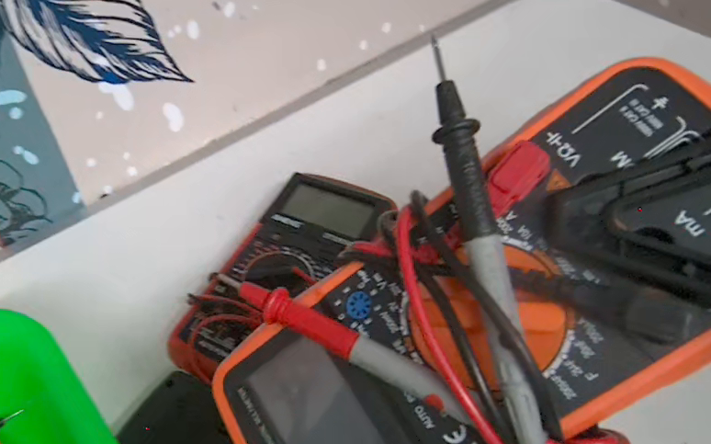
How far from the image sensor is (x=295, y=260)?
443mm

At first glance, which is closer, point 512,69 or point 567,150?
point 567,150

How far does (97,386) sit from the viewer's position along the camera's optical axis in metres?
0.40

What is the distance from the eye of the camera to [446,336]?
0.676ft

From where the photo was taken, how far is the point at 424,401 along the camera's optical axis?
205mm

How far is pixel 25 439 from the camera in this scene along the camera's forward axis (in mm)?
347

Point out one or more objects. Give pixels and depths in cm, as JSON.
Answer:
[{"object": "basket", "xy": [2, 329], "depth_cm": 31.8}, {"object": "orange multimeter", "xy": [374, 414], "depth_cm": 21.0}]

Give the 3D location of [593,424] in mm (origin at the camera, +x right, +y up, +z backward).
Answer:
(66, -57, -211)

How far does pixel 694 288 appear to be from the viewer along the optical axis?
0.19 m

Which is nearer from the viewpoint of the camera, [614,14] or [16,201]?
[16,201]

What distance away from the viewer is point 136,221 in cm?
52.0

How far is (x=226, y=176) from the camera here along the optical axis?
0.56 m

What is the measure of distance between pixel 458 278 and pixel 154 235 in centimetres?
36.0

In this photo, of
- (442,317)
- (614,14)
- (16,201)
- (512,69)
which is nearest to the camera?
(442,317)

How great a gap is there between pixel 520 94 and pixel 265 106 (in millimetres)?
226

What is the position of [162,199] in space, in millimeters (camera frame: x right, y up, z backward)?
(-170, 20, -537)

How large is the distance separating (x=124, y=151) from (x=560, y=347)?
47.3cm

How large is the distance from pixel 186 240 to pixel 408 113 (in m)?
0.23
